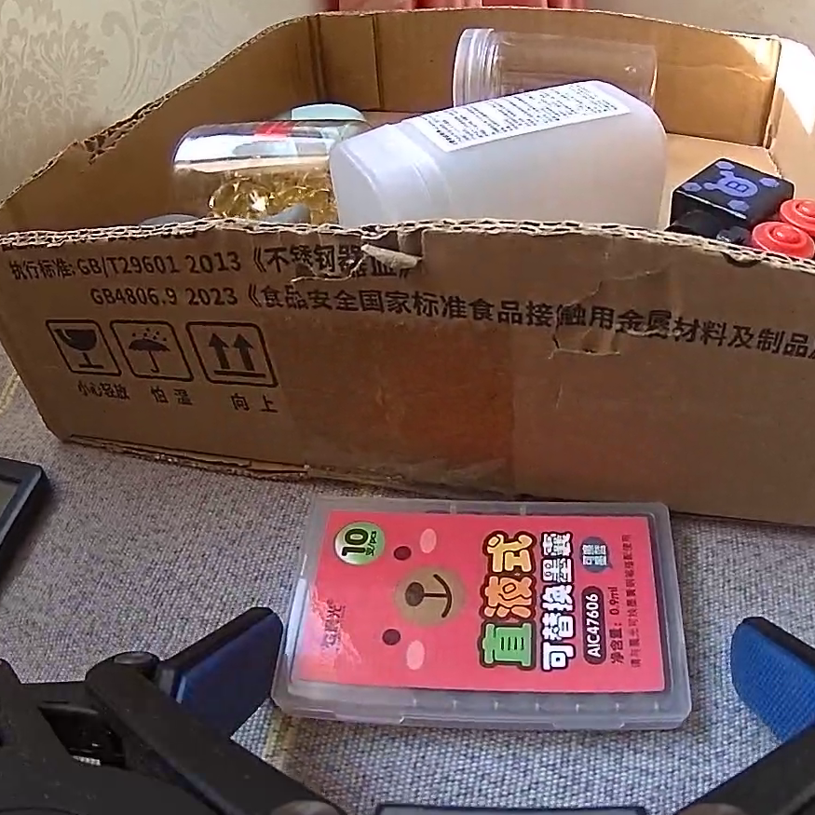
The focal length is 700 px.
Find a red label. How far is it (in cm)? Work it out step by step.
Pixel: (412, 599)
Edges: (306, 597), (657, 606)
Apparent size = √((657 - 306)² + (606 - 597)²) = 351 px
Real size ≈ 8.0 cm
Depth = focal length · real size / apparent size = 700 · 8.0 / 351 = 16.0 cm
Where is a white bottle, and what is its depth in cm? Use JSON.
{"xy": [572, 153], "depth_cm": 16.2}
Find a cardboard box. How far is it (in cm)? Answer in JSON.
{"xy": [592, 363], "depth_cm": 13.9}
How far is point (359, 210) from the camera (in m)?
0.158
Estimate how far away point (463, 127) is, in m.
0.158
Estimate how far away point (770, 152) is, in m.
0.317
